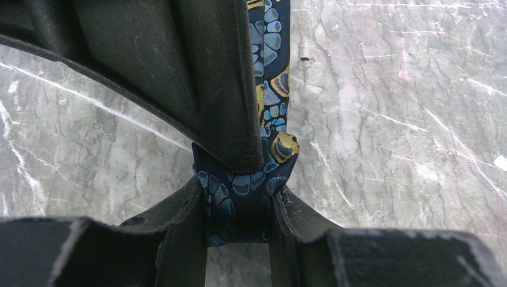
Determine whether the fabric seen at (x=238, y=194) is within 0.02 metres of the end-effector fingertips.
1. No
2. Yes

1

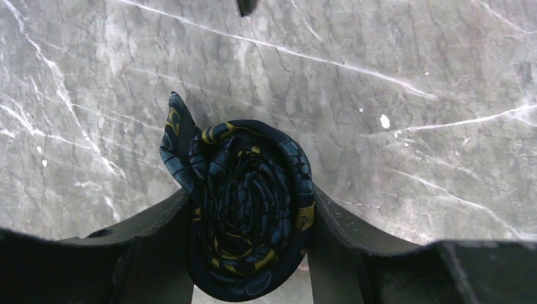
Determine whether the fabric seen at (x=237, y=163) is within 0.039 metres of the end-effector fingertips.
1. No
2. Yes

2

